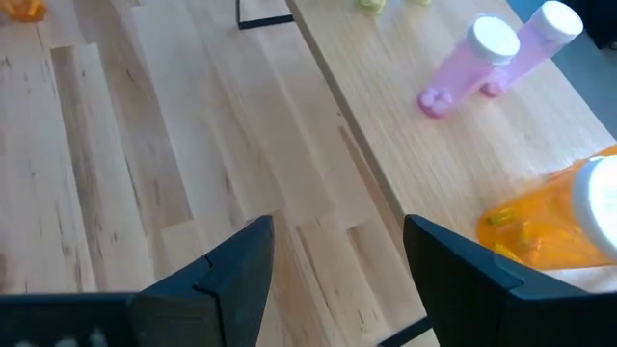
Hey, the place where the white-capped pink bottle @ column 487, row 48 is: how would the orange bottle @ column 549, row 229 have to move to get there, in the camera's left/right, up/down and forward/back? In centimeters, please. Count right and up and forward as positive. Answer in JSON. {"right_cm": -3.0, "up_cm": 9.0, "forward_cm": 0.2}
Is the white-capped pink bottle @ column 487, row 48 slimmer than 5 centimetres? Answer in JSON. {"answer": true}
